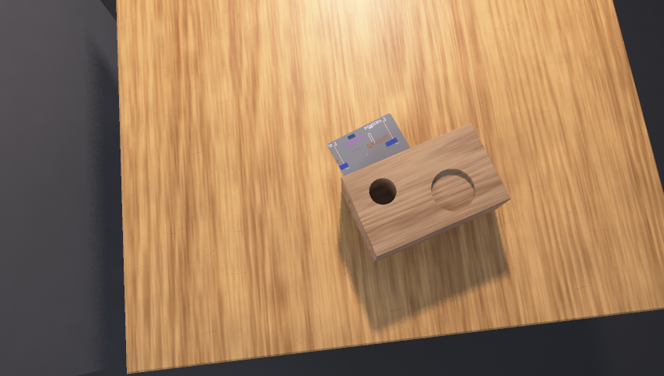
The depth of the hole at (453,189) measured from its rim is 0.2 inches.
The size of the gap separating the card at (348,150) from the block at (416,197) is 0.2 inches.
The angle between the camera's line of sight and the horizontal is 77°.
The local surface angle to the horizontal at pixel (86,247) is 90°.
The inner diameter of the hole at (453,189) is 1.8 inches.
